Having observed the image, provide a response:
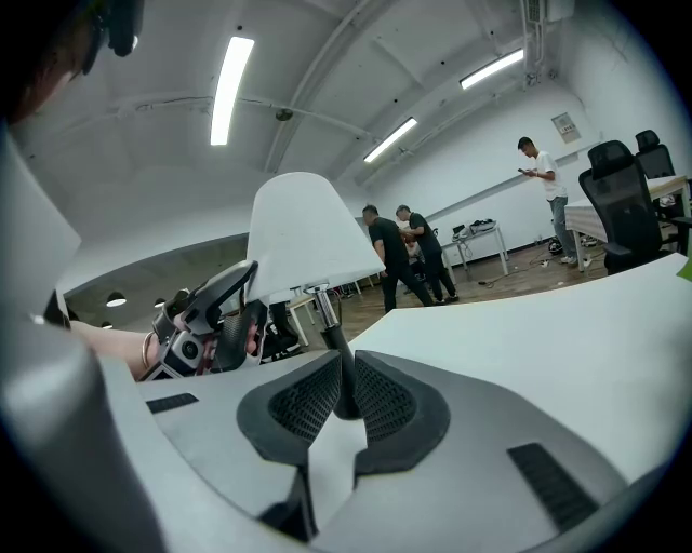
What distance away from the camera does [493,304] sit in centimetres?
33.7

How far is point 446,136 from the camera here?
269.6 cm

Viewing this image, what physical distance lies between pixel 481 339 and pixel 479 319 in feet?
0.269

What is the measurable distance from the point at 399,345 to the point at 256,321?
13.09 inches

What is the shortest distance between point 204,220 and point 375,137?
11.122 feet

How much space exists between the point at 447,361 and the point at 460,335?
8.4cm

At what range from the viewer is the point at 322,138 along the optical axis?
268.1 cm

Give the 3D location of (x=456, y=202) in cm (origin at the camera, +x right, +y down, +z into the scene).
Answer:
(246.4, -156.5, 317.4)

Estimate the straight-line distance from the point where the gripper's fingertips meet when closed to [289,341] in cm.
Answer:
215.7

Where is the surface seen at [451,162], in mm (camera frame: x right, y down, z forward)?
(2280, -2411, 2884)

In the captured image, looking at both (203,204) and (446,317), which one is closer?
(446,317)

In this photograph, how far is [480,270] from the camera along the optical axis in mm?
2689

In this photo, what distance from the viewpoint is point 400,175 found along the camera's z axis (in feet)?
12.638

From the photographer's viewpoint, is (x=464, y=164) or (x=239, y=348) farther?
(x=464, y=164)

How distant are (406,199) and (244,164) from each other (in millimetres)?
3868

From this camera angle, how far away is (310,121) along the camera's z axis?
7.147 ft

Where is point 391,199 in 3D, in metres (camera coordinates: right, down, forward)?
(1.224, -2.027, 4.315)

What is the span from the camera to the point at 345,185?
13.786 feet

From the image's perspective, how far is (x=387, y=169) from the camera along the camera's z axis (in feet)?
13.098

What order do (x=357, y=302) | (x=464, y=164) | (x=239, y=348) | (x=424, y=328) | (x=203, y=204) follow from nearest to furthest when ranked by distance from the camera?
(x=239, y=348), (x=424, y=328), (x=203, y=204), (x=464, y=164), (x=357, y=302)

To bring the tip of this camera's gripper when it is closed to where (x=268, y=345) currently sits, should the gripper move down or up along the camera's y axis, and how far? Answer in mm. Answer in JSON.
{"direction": "down", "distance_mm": 826}

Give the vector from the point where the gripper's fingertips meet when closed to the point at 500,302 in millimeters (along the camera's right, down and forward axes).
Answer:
(393, 28, 219)

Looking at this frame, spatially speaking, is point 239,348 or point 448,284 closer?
point 239,348

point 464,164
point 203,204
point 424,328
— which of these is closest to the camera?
point 424,328

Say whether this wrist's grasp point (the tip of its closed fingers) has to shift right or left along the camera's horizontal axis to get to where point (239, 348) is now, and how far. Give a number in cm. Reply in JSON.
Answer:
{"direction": "left", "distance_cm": 10.3}

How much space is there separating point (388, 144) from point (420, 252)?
85.49 inches

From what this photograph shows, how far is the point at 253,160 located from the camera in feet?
8.525
